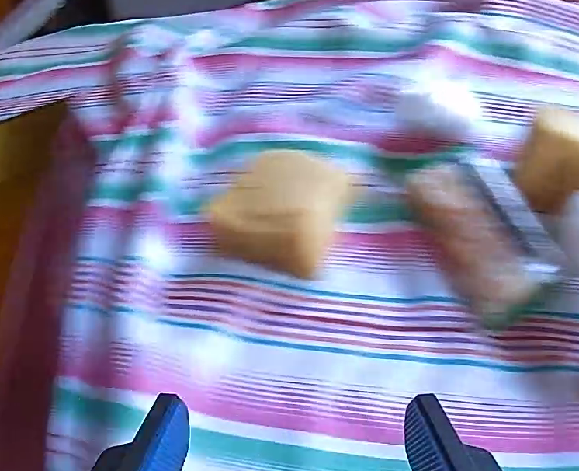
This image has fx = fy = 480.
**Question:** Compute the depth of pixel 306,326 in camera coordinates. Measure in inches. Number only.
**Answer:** 8.7

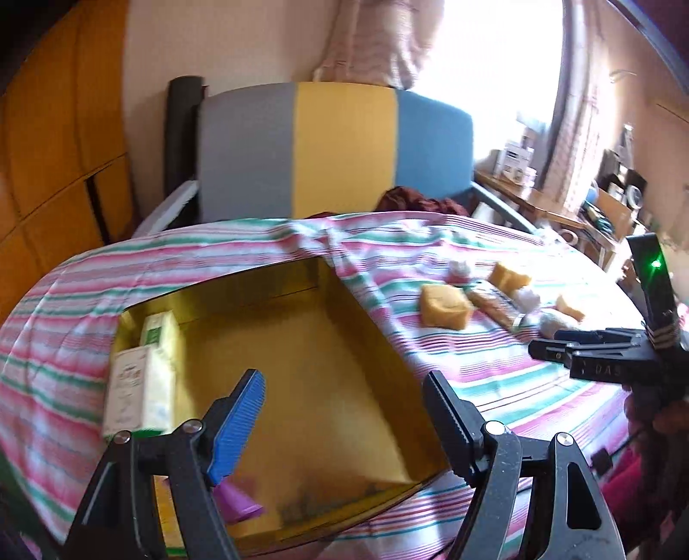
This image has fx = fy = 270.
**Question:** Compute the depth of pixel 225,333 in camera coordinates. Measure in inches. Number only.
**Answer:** 11.6

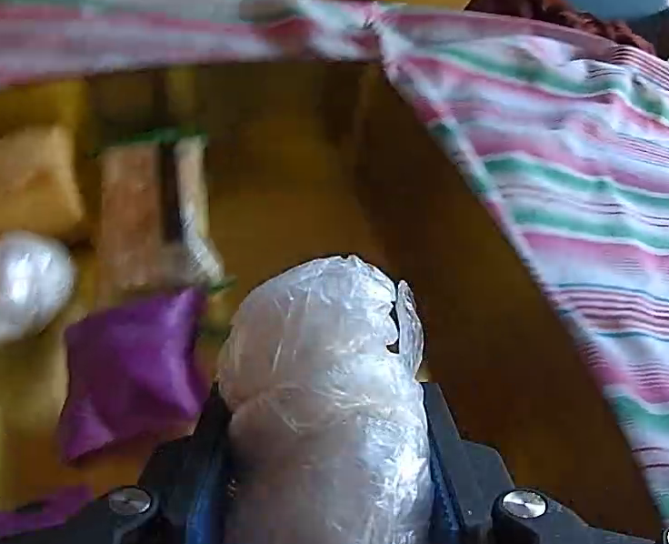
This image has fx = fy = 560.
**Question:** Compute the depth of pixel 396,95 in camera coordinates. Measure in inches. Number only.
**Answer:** 10.8

